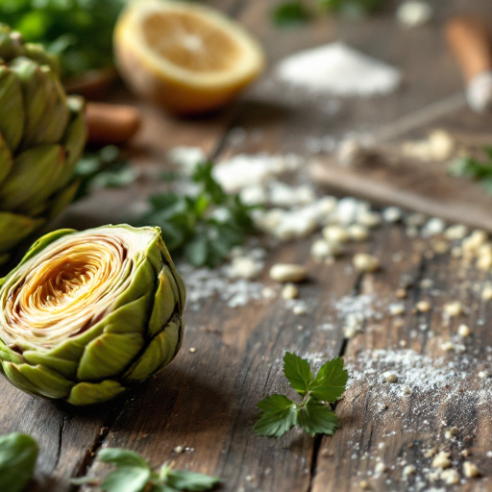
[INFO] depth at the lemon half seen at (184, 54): 0.731 meters
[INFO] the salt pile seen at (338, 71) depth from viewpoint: 0.769 meters
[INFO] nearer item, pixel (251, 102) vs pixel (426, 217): Pixel (426, 217)
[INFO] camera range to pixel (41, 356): 0.496 meters
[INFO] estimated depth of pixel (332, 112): 0.735 meters
